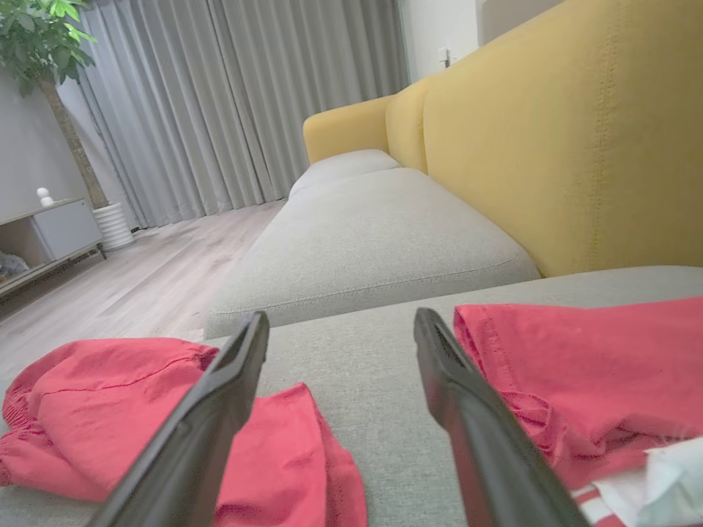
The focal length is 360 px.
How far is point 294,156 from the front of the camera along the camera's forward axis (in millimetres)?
3498

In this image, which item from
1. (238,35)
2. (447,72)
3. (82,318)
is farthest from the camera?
(238,35)

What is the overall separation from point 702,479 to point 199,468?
7.91 inches

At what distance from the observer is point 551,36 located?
53.0cm

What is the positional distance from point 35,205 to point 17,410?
3.066 meters

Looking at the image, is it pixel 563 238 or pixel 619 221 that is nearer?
pixel 619 221

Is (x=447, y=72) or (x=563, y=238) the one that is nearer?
(x=563, y=238)

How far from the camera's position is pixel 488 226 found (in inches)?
26.17

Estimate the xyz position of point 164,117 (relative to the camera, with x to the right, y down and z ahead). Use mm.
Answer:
(-1720, -1342, 3344)

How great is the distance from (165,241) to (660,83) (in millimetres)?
3021

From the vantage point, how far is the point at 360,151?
8.175ft

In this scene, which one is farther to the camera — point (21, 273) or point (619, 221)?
point (21, 273)

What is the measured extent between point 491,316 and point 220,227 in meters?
2.963

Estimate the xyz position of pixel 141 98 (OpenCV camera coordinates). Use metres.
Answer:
(-1.900, -1.496, 3.285)

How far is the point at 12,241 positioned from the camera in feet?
7.147

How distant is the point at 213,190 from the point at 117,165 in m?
0.944

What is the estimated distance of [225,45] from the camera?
10.445 ft

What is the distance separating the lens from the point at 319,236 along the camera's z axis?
732 millimetres

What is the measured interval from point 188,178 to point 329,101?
153.5 centimetres

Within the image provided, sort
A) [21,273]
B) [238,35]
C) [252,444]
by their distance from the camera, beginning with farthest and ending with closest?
1. [238,35]
2. [21,273]
3. [252,444]

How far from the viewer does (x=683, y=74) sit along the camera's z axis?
41.1 cm

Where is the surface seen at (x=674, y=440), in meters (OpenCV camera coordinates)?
(0.152, 0.083, 0.163)

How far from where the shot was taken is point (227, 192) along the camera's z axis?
141.73 inches
